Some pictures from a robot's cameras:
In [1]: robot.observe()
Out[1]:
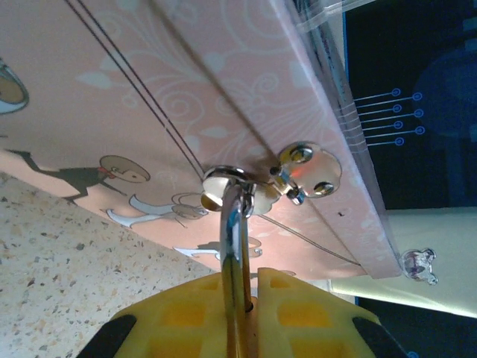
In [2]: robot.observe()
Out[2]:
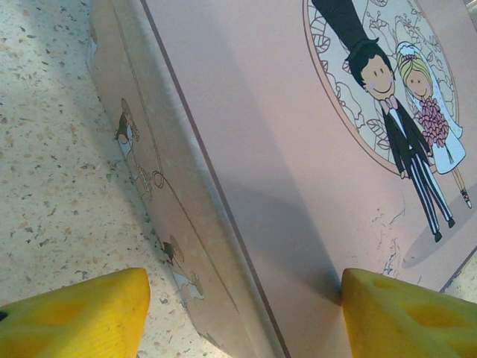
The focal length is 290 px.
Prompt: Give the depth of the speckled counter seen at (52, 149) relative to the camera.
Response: about 0.136 m

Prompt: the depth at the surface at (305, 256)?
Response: about 0.089 m

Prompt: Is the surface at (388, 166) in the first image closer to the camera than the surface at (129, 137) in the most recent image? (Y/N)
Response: N

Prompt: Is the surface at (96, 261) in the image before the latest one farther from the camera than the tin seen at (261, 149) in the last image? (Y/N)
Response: Y

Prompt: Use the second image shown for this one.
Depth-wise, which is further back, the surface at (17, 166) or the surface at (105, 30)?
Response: the surface at (17, 166)

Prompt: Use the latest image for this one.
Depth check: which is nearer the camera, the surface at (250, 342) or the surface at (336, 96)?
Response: the surface at (250, 342)

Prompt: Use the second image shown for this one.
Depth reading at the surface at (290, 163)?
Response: about 0.094 m

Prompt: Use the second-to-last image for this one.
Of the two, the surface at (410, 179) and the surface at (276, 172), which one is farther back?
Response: the surface at (410, 179)

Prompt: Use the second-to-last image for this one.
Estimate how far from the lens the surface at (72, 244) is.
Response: about 0.131 m

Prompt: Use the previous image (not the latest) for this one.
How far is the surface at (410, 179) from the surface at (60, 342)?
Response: about 0.641 m

